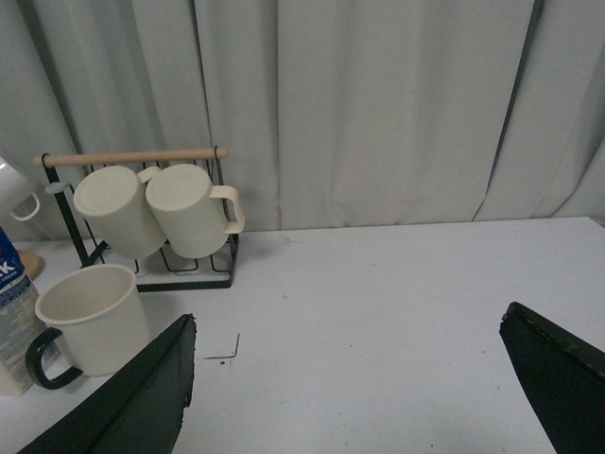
[request] In which direction and by how much should the end effector translate sideways to align with the cup at (x=82, y=300)?
[reply] 25.3cm to the left
[request] What's the approach-axis offset to the cup at (x=82, y=300) from the fingertips?
[reply] 24.3cm
